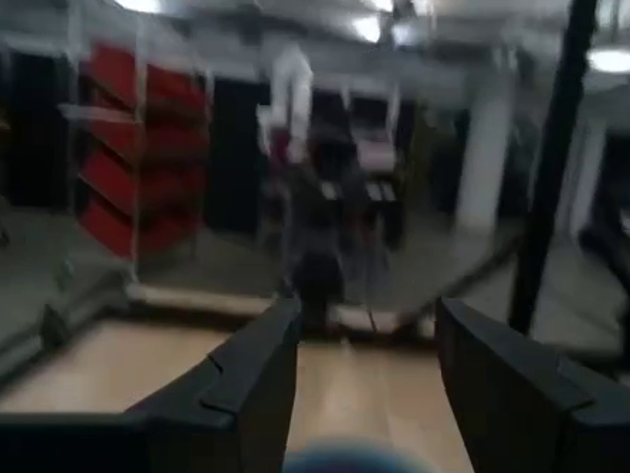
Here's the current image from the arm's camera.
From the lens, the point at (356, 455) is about 0.35 m away.
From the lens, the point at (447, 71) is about 4.52 m away.
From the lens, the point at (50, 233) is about 4.12 m away.
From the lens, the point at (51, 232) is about 4.11 m away.
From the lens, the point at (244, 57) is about 4.17 m away.
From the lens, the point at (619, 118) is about 4.42 m away.
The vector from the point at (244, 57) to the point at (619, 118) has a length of 3.69 m.
